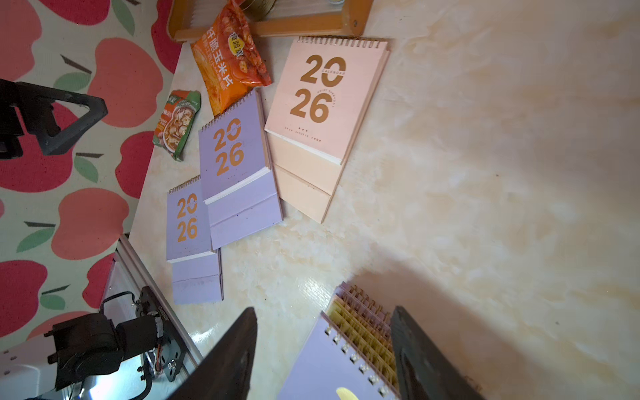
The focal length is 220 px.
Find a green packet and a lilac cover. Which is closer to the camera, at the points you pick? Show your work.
Green packet: at (181, 107), depth ≈ 49.0 cm
Lilac cover: at (245, 110), depth ≈ 37.6 cm
Compare the depths: 37.6 < 49.0
Answer: lilac cover
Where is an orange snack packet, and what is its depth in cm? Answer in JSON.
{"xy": [230, 63], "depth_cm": 35.7}
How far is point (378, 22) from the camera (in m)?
0.28
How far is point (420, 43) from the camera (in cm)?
24.7
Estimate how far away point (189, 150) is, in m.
0.48
